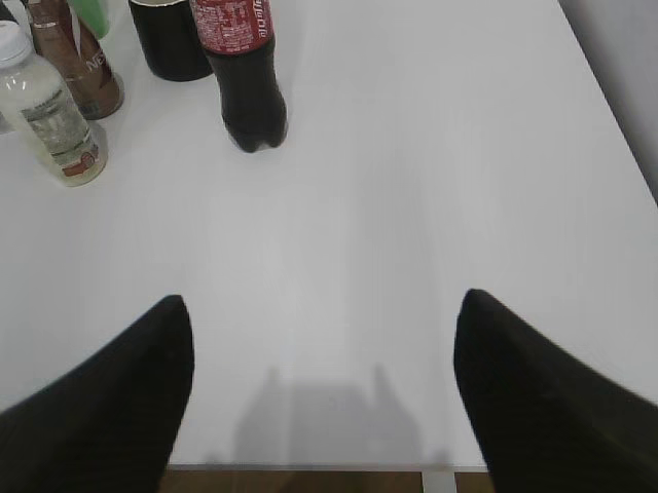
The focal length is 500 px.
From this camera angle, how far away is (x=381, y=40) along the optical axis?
0.603 metres

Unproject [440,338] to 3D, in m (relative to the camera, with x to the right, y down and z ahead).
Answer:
(0.080, 0.081, 0.369)

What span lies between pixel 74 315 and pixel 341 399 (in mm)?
221

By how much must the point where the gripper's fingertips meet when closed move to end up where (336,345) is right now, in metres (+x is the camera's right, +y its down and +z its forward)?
(0.005, 0.061, 0.249)

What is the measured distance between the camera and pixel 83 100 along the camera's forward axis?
502 millimetres

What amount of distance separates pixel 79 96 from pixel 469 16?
1.480 feet

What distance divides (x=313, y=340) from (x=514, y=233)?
0.190m

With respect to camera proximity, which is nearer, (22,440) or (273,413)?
(22,440)

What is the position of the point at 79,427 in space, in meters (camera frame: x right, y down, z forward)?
(-0.035, 0.028, 0.071)

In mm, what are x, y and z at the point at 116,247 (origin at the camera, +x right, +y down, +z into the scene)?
(-185, 17, 438)

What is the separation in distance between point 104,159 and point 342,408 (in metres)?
0.333

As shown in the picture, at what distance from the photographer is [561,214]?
430mm

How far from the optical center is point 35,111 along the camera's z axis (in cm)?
40.1

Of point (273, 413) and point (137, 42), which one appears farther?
point (137, 42)

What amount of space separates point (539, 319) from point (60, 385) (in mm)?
353

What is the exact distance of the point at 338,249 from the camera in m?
0.422

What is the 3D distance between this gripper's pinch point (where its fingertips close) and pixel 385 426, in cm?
24.0

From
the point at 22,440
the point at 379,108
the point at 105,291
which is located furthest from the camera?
the point at 379,108

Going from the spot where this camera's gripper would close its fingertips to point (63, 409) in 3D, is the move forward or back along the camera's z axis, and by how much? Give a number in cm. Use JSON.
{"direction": "back", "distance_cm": 4.6}

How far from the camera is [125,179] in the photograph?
1.600ft

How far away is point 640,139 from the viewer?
499mm

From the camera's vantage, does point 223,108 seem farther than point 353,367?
Yes

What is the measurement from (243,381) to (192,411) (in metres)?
0.038

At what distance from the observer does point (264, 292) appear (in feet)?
1.318

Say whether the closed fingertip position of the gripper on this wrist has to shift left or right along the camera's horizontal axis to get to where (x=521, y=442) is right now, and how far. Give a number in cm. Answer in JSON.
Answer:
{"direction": "right", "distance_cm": 3.4}

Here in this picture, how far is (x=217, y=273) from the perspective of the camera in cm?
41.5

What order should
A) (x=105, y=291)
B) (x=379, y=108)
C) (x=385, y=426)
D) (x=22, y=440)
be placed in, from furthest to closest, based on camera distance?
1. (x=379, y=108)
2. (x=105, y=291)
3. (x=385, y=426)
4. (x=22, y=440)
